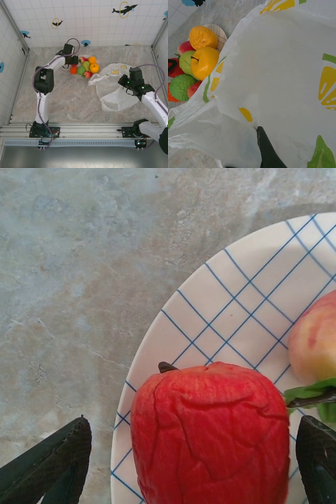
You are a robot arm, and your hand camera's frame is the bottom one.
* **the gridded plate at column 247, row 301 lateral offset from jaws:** Right: 1.1 in
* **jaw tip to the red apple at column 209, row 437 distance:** 0.7 in
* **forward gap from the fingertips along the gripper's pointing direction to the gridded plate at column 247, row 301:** 2.6 in
